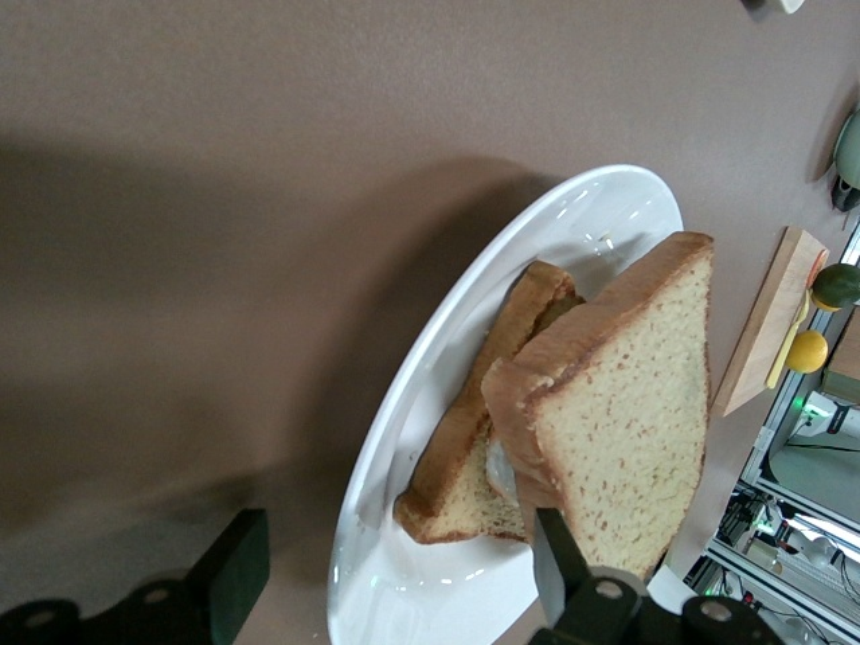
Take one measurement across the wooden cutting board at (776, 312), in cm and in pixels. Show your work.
Actual span ≈ 23.5 cm
Edges: (735, 408), (810, 234)
Span in pixels = √((810 − 735)² + (408 − 234)²) = 189 px
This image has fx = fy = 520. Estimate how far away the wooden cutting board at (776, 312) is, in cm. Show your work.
Distance from the camera = focal length × actual span ÷ span in pixels = 520 × 23.5 ÷ 189 = 64.7 cm
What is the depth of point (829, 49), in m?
0.43
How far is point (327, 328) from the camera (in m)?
0.15
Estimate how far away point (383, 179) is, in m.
0.14
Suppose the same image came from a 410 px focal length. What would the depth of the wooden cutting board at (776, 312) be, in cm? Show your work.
Distance from the camera = focal length × actual span ÷ span in pixels = 410 × 23.5 ÷ 189 = 51.0 cm
